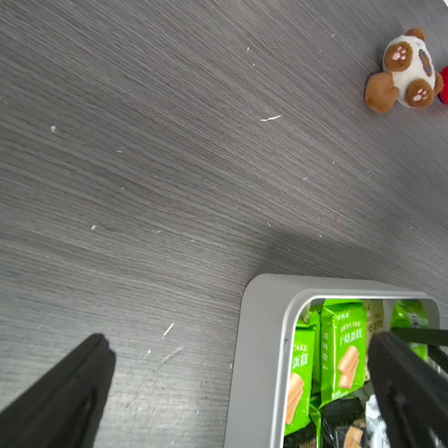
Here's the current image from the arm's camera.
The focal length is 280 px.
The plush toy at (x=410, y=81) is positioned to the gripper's right.
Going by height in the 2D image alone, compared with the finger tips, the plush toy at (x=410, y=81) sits higher.
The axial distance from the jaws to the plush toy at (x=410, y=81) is 0.262m.
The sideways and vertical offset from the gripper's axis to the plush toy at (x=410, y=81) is 0.198m to the right and 0.056m up.
